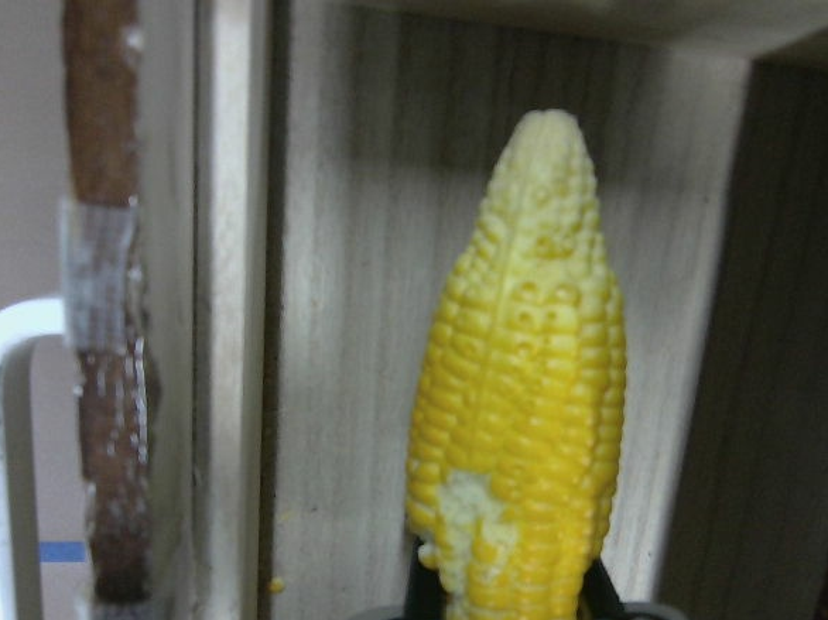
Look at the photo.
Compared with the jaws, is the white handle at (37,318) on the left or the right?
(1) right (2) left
(2)
